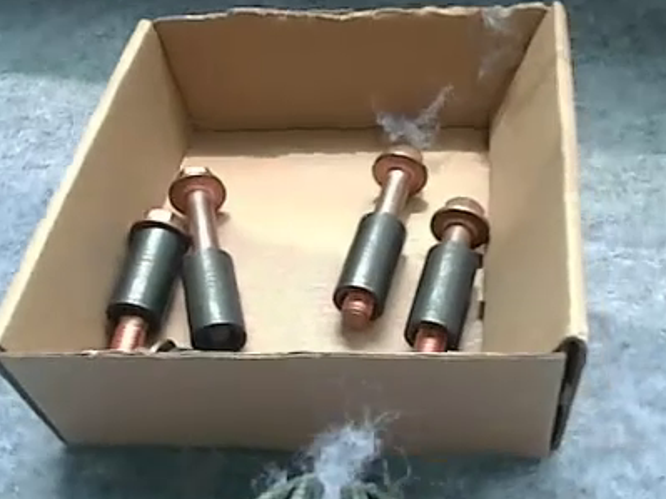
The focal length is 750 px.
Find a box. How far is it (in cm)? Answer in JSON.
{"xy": [284, 100], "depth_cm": 29.1}
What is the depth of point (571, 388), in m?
0.188
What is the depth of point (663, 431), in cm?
21.6
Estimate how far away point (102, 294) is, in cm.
23.9
